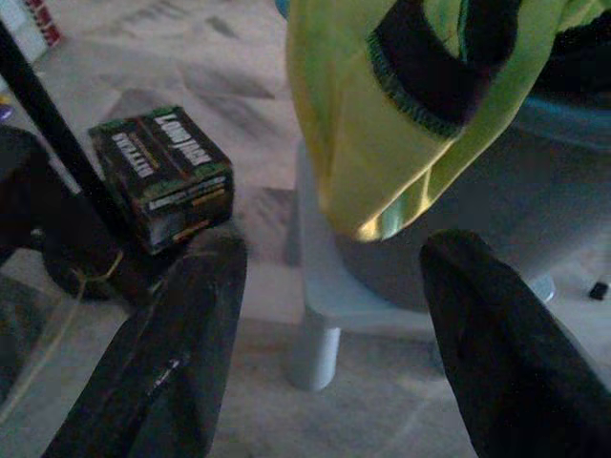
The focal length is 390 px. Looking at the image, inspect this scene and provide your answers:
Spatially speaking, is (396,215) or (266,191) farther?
(266,191)

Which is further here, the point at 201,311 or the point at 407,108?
the point at 407,108

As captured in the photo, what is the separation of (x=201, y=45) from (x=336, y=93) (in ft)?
3.722

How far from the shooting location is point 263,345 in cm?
66.3

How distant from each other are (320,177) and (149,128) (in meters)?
0.647

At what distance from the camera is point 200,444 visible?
67 mm

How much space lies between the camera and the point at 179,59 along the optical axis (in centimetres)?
110.0

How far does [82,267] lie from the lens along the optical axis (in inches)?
17.78

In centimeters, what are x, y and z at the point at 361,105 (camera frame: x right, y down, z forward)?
(2.0, -4.8, 15.0)

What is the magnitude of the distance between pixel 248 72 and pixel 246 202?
1.485 ft

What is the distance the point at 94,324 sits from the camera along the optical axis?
675 millimetres

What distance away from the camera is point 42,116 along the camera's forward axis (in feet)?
1.750

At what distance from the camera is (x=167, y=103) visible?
99.5 cm

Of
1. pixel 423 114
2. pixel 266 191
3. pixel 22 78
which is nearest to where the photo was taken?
pixel 423 114

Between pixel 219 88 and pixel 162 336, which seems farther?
pixel 219 88

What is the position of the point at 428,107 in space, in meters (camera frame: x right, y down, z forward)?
(0.040, -0.042, 0.132)

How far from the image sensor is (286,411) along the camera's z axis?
23.87 inches

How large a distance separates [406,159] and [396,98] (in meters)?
0.022

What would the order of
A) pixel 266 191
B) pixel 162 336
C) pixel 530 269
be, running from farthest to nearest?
pixel 266 191 > pixel 530 269 > pixel 162 336

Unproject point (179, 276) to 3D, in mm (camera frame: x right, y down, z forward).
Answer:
(-24, 9, 72)

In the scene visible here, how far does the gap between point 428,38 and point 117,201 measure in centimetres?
74.1

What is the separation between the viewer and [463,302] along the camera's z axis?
0.249 ft

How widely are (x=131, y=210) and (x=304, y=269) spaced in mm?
385
